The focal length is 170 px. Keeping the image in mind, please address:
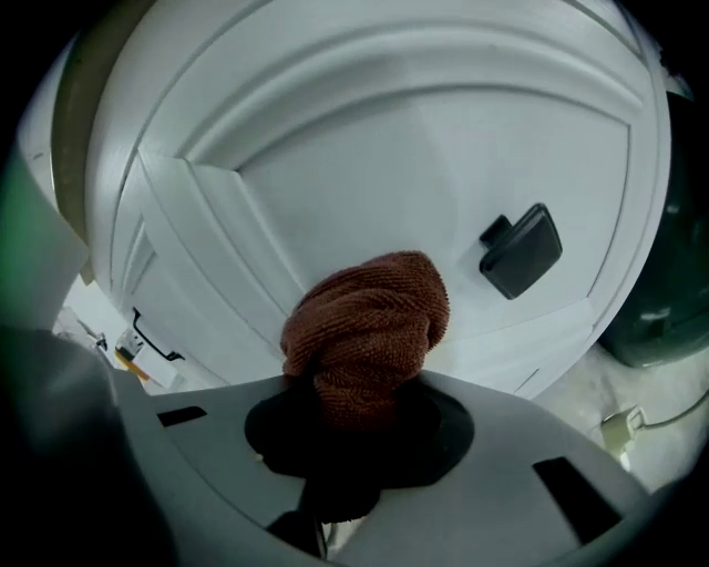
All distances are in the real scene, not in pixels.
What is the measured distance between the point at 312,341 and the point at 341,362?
1.6cm

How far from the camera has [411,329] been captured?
73 mm

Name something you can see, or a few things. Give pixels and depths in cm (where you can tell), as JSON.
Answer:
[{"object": "black door handle", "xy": [521, 251]}, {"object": "cloth", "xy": [371, 333], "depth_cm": 7.1}]

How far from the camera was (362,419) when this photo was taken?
0.065 m

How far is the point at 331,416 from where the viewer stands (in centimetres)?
6.8

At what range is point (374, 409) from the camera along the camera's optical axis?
6.6 centimetres

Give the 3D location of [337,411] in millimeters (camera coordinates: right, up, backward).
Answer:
(-9, -61, -67)

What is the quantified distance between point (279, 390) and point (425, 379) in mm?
69

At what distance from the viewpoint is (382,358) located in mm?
66

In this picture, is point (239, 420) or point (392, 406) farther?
point (392, 406)

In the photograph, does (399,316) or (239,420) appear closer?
(239,420)

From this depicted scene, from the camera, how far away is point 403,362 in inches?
2.64

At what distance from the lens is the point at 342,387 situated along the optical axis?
2.70 inches

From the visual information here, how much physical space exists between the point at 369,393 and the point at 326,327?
0.119 ft

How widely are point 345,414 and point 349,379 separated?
0.061 feet

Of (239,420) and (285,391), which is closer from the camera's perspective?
(239,420)

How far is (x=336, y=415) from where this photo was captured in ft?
0.220

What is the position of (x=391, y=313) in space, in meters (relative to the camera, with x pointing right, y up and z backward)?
(0.015, -0.015, -0.074)
